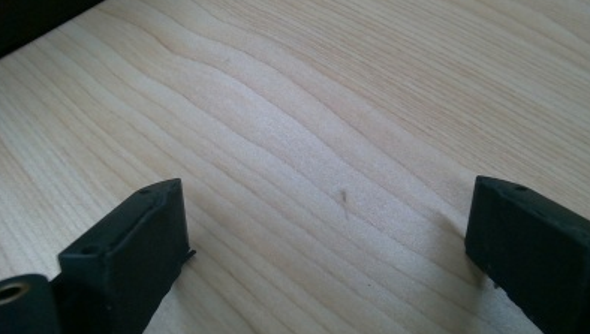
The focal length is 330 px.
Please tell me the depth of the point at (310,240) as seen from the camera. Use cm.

9.8 centimeters.

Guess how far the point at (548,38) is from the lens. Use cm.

14.1 centimeters.

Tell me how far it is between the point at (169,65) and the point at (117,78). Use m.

0.021 meters.

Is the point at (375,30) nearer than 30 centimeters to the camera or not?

Yes.

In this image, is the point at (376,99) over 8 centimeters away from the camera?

Yes.

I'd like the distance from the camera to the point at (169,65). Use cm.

13.5 centimeters.

